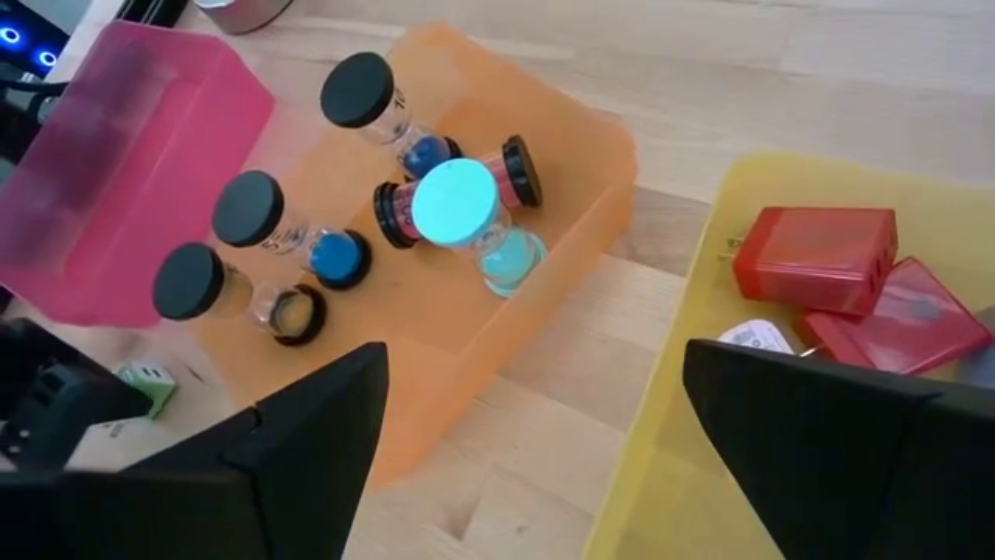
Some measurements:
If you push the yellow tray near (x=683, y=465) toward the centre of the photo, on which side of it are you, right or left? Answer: Right
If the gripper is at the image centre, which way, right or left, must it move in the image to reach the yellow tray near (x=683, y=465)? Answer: Right
